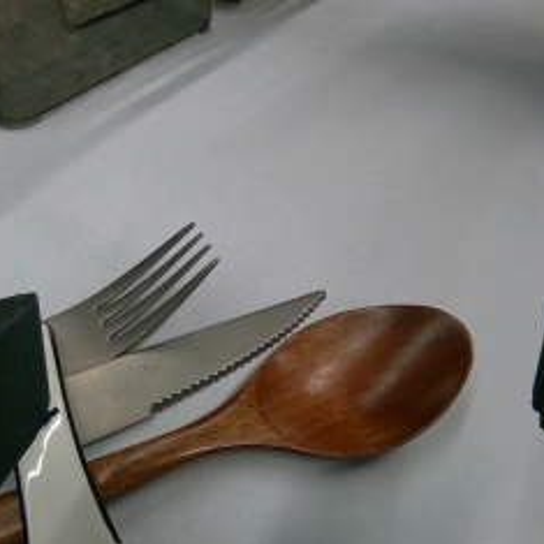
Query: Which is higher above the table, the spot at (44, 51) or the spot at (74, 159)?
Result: the spot at (44, 51)
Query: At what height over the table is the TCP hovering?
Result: around 43 millimetres
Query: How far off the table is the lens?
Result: around 130 millimetres
